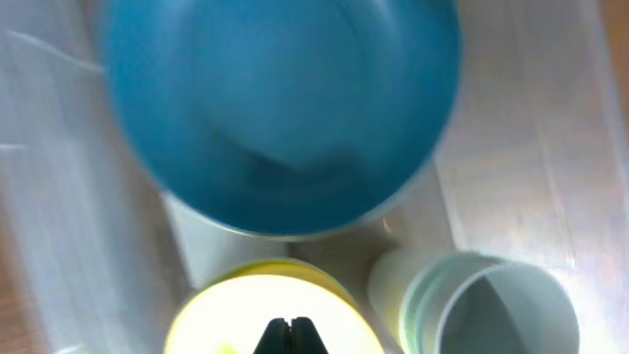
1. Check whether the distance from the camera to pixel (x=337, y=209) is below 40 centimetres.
yes
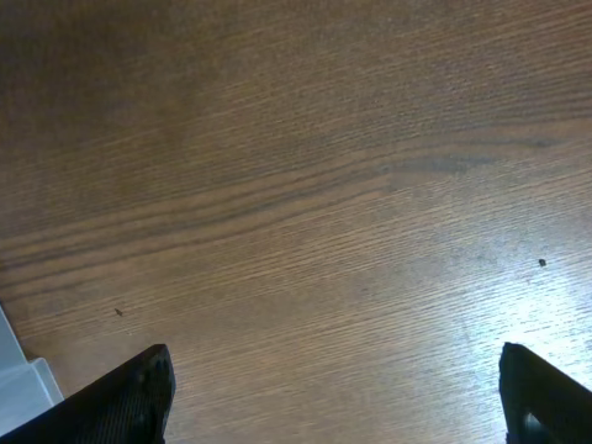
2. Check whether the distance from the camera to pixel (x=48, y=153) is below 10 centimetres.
no
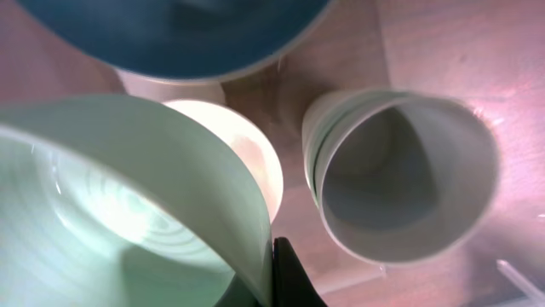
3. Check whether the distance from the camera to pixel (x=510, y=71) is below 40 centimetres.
yes
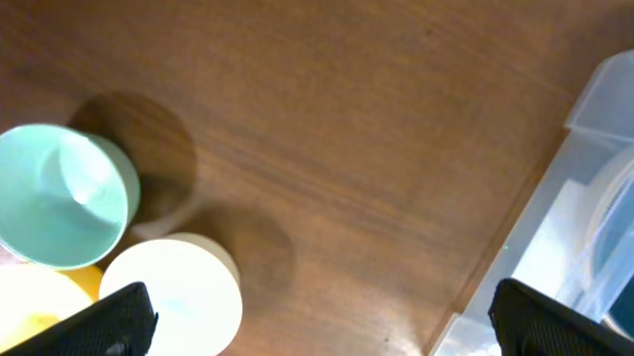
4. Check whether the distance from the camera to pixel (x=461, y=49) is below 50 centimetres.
yes
